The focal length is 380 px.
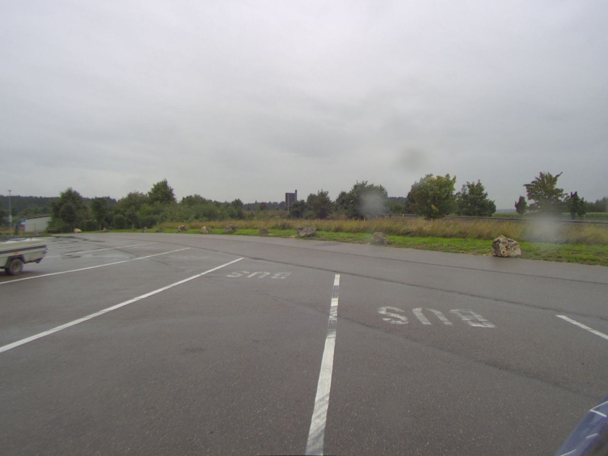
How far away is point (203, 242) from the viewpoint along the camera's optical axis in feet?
66.9

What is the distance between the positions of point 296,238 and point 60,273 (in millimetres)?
13512

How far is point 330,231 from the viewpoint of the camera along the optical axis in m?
22.7

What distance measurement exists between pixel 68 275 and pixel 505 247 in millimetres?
13014

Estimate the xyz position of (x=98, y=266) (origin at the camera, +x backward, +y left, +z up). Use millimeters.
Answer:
(-10912, 5981, -1066)

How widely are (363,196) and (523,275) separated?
56081mm

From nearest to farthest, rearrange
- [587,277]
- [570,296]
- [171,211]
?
[570,296] → [587,277] → [171,211]

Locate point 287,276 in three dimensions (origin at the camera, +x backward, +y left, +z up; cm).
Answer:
(-944, 43, -115)

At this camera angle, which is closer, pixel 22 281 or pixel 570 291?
pixel 570 291

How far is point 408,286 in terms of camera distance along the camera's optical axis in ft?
26.5

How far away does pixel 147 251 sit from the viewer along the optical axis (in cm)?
1561

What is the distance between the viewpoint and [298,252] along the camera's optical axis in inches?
592

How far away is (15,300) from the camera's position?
6236 mm

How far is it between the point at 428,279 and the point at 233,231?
22.3m

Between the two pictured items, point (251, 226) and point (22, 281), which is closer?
point (22, 281)

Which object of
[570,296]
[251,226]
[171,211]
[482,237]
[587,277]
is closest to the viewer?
[570,296]

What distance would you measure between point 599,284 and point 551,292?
1.61 metres

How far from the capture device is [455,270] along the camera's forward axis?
33.3ft

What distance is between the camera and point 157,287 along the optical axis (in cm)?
771

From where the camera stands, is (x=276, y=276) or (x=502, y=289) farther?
(x=276, y=276)

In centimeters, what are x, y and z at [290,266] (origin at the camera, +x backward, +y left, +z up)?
(-1103, 39, -108)

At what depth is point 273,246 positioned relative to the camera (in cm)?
1741

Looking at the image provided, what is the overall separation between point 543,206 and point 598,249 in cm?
4774
